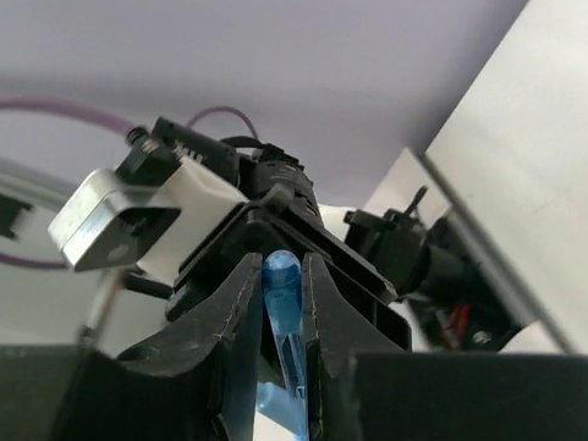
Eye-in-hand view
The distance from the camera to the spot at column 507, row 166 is 0.540 m.
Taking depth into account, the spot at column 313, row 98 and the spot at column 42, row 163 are 0.415 m apart.
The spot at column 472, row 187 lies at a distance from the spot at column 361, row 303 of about 0.416 m.
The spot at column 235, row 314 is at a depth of 0.096 m.
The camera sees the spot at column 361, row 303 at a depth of 0.224 m.
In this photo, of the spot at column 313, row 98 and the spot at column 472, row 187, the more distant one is the spot at column 313, row 98.
